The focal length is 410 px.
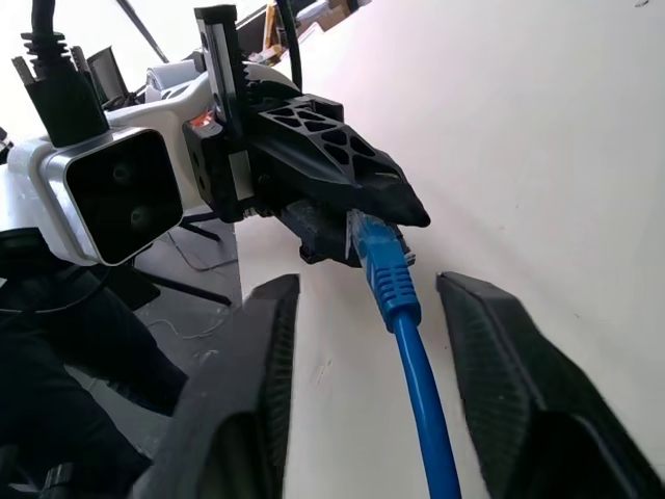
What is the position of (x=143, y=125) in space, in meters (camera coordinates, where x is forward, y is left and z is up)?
(0.168, 0.076, 0.051)

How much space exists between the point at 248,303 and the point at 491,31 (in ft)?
1.315

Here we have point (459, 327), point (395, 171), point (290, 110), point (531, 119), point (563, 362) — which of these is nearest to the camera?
point (563, 362)

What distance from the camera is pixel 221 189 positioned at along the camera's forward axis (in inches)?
6.46

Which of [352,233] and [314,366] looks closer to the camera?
[352,233]

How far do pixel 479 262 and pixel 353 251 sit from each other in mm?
104

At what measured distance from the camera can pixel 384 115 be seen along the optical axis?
369 mm

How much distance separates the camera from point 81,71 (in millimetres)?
149

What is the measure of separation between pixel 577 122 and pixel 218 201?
21.6 cm

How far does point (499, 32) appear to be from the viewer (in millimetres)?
367

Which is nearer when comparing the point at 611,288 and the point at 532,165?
the point at 611,288

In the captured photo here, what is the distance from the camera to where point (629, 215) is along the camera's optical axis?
18.9 cm

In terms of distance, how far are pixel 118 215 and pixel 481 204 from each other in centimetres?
19.0

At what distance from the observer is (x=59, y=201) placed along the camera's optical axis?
0.137 meters

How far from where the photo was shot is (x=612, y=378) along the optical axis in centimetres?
15.2

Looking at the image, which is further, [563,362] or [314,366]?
[314,366]

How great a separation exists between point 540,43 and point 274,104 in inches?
10.50

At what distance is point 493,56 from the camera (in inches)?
13.54

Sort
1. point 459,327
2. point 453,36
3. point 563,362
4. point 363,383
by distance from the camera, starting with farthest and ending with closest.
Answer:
point 453,36
point 363,383
point 459,327
point 563,362

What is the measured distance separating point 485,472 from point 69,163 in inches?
5.59

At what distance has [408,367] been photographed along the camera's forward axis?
0.091 metres

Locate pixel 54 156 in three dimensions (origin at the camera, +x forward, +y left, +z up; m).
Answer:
(0.137, 0.092, 0.031)

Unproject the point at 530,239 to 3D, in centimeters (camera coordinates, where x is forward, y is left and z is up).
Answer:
(20.8, -10.3, 0.5)
